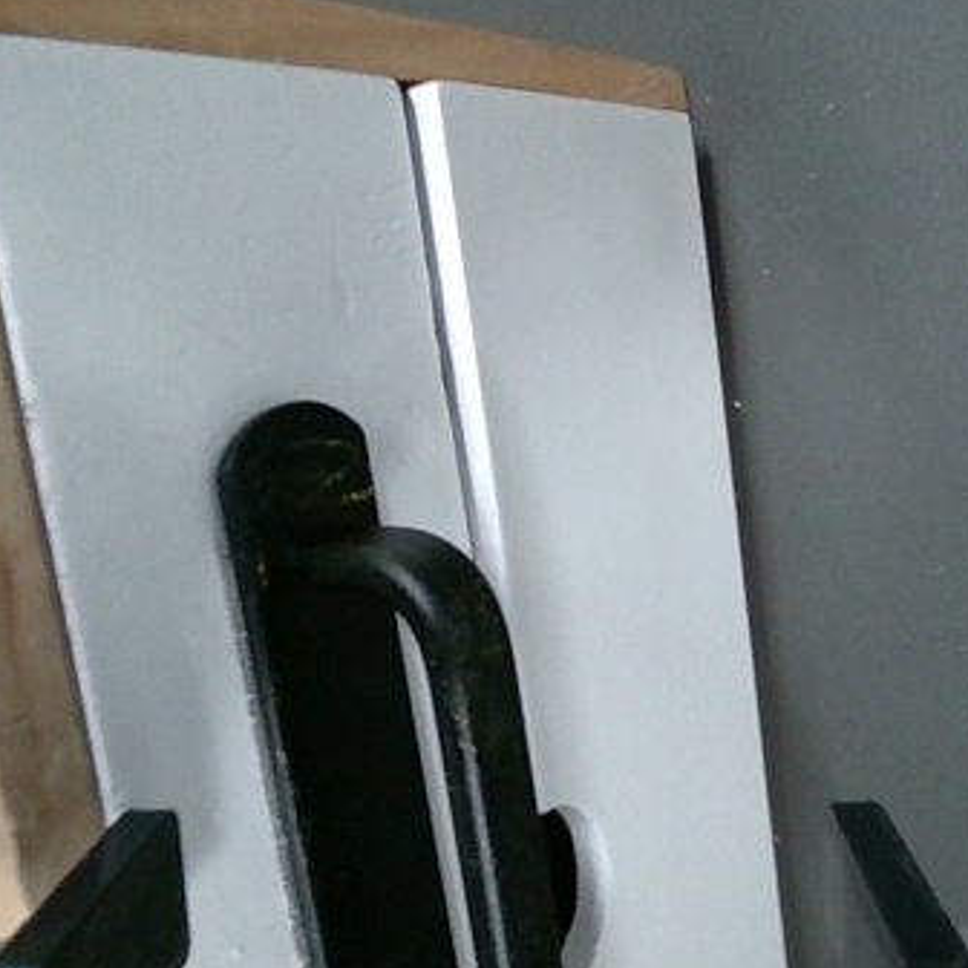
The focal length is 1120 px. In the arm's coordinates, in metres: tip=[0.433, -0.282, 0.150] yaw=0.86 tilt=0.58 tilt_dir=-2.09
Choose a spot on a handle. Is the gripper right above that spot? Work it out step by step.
Handle: at (471, 825)
Where the gripper would land: (509, 880)
Gap right in the picture ≈ -0.001 m
Gap up in the picture ≈ 0.011 m
Picture right, in the arm's axes = (cos(yaw), sin(yaw)) = (cos(0.86), sin(0.86)) = (0.652, 0.758)
Picture up, in the arm's axes = (-sin(yaw), cos(yaw)) = (-0.758, 0.652)
Move = gap right * picture right + gap up * picture up = -0.001 * (0.652, 0.758) + 0.011 * (-0.758, 0.652) = (-0.009, 0.006) m
Goal = tip + move = (0.433, -0.282) + (-0.009, 0.006) = (0.424, -0.276) m
Length of the move = sqrt((-0.009)^2 + 0.006^2) = 0.011 m
Lined up (within 0.02 m)? 0.011 < 0.02, so yes
